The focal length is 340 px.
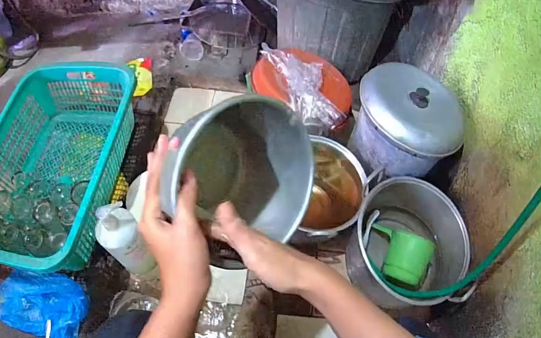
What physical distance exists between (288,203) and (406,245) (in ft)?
1.856

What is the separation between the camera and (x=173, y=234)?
305mm

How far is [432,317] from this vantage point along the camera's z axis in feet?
2.957

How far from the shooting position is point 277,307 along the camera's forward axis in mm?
900

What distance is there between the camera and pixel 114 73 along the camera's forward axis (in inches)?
34.36

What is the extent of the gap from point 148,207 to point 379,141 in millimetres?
719

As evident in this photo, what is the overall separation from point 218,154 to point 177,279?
0.218 metres

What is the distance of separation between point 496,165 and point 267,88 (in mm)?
675

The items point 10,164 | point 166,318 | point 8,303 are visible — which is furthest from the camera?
point 10,164

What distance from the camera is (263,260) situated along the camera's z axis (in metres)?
0.325

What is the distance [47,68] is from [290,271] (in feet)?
3.169

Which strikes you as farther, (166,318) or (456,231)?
(456,231)

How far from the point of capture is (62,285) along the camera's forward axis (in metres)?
0.702

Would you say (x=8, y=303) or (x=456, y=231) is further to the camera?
(x=456, y=231)

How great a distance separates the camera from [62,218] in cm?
72.5

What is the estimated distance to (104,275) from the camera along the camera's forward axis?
2.596 ft

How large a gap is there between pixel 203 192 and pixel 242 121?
0.117 metres

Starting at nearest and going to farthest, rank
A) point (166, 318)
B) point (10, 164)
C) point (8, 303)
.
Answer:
1. point (166, 318)
2. point (8, 303)
3. point (10, 164)

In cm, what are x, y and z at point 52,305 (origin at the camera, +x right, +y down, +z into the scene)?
(-54.3, 33.7, 67.8)

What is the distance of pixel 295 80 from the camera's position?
3.262ft

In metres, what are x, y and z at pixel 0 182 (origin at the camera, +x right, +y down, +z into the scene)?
(-0.790, 0.014, 0.778)

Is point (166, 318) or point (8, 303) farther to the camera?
point (8, 303)

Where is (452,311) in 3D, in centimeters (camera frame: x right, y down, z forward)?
(54.2, 37.8, 81.4)
